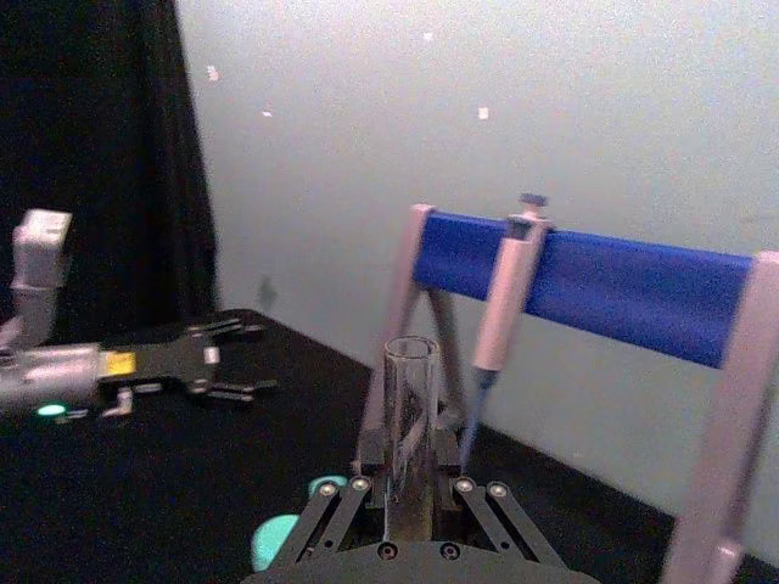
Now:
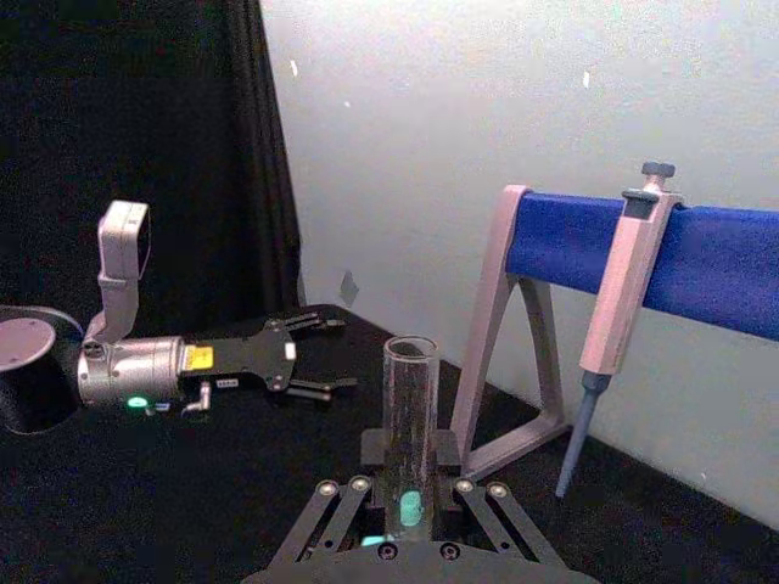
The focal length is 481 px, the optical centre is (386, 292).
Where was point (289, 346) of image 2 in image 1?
[211, 350]
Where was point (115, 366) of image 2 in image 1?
[28, 374]
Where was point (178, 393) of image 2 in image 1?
[97, 399]
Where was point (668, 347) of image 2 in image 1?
[549, 346]
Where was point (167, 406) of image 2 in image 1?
[85, 413]
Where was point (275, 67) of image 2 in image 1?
[192, 70]
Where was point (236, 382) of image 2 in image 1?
[156, 387]
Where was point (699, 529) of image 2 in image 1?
[570, 497]
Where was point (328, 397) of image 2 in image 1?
[249, 398]
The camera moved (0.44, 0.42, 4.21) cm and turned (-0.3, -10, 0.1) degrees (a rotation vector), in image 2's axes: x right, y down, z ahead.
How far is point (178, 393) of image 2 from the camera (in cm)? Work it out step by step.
Match in image 1: (97, 399)
Lens distortion: small
Corrected for the turn = (97, 399) rotated by (0.3, 10, -0.1) degrees = (202, 388)
Parallax in x = 202 - 178 = 24 px
Pixels from centre = 202 - 386 = -184 px
Depth = (focal length * move right - pixels from centre * move ahead) / parallax = (481 * 0.44 - (-184) * 4.21) / 24 = (211.64 - (-774.64)) / 24 = 986.28 / 24 = 41.1 cm
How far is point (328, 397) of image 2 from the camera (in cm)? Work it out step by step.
Match in image 1: (249, 398)
Lens distortion: small
Corrected for the turn = (249, 398) rotated by (0.3, 10, -0.1) degrees = (337, 392)
Parallax in x = 337 - 328 = 9 px, too small to triangulate
Estimated depth ~ 40.1 cm
